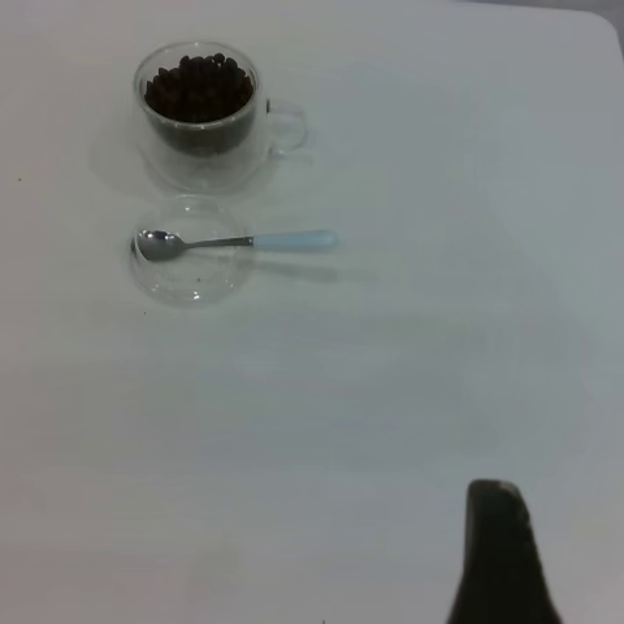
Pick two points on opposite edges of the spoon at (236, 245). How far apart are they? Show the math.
Physical span ≈ 13.7 cm
Endpoints: (137, 244), (334, 246)
Span in the image = √((334 - 137)² + (246 - 244)²) = 197 px
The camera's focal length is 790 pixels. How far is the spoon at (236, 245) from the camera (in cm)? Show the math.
Distance = focal length × physical span / span in the image = 790 × 13.7 / 197 = 54.9 cm
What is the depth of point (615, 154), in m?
0.635
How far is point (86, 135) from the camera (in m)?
0.593
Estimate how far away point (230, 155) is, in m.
0.570
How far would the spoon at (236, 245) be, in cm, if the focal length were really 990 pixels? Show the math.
Distance = focal length × physical span / span in the image = 990 × 13.7 / 197 = 68.8 cm
